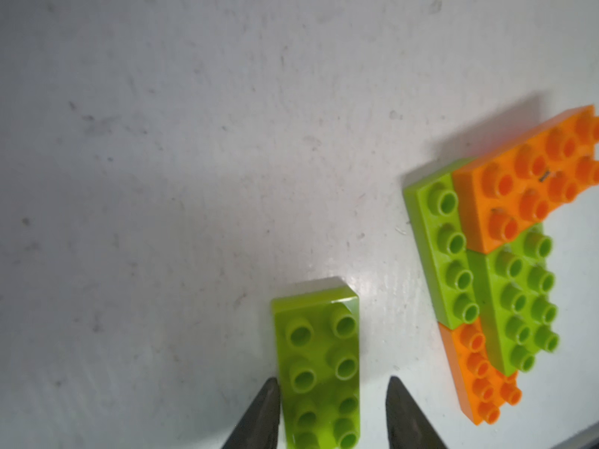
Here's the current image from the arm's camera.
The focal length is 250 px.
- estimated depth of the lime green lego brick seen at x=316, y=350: 8.6 cm.
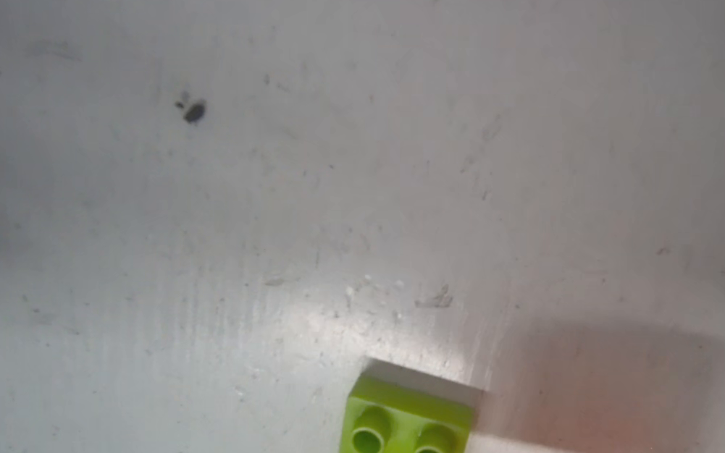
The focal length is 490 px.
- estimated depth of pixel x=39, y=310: 14.2 cm.
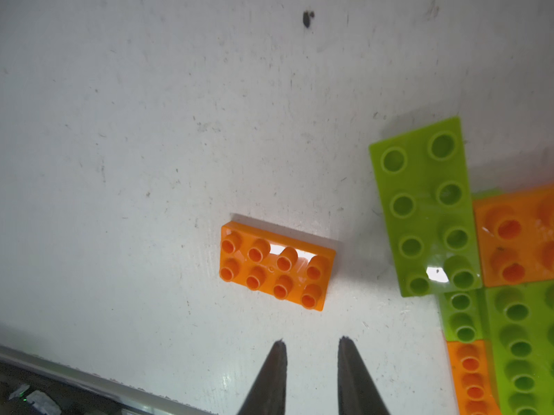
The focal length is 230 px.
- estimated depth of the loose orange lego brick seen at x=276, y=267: 11.9 cm.
